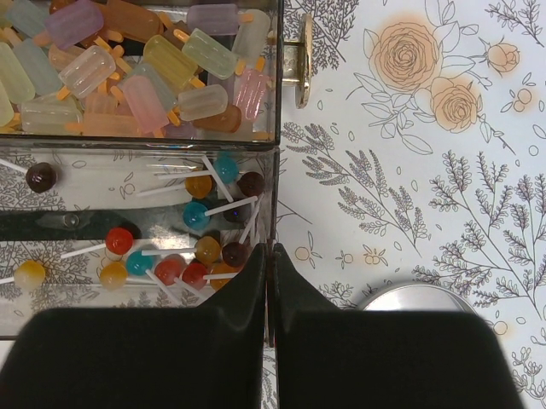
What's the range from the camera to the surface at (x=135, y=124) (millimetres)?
170 millimetres
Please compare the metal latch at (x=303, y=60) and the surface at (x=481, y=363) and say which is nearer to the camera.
the surface at (x=481, y=363)
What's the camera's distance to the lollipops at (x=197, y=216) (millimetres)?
182 millimetres
